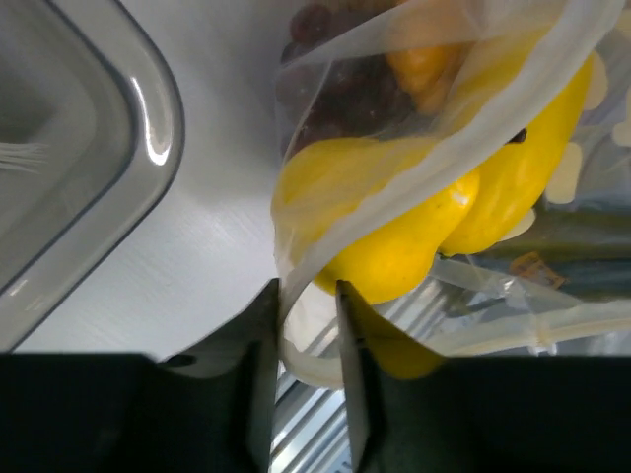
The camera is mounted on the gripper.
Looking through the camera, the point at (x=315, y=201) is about 13.6 cm away.
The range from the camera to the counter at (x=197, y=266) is 25.1 cm.
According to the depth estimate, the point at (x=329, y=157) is 14.6 cm from the camera.
